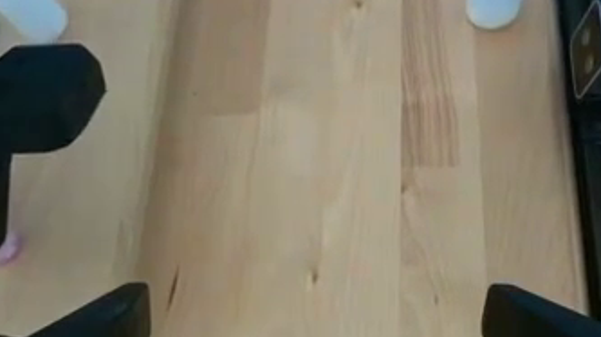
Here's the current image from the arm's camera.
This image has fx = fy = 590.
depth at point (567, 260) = 328 millimetres
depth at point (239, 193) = 375 millimetres
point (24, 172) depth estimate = 356 millimetres
